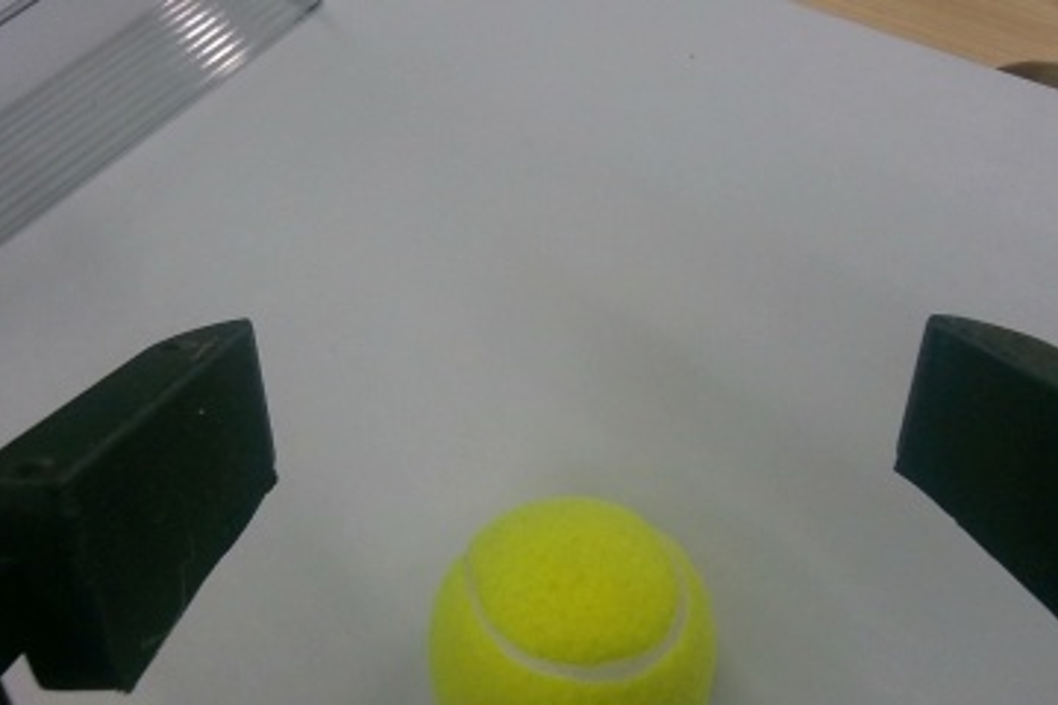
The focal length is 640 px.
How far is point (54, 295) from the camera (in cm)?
28.1
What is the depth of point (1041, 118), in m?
0.234
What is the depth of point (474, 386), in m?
0.226
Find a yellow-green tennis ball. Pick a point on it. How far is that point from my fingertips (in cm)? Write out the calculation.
Where the fingertips would meet: at (590, 389), depth ≈ 11.2 cm
Yellow-green tennis ball: at (574, 624), depth ≈ 12.4 cm
Forward = object depth − fingertip depth = 12.4 − 11.2 = 1.2 cm
Right of the fingertips ≈ -0.2 cm
Down from the fingertips ≈ 4.7 cm
Total distance = √(forward² + right² + down²) = √(1.2² + (-0.2)² + 4.7²) = 4.9 cm
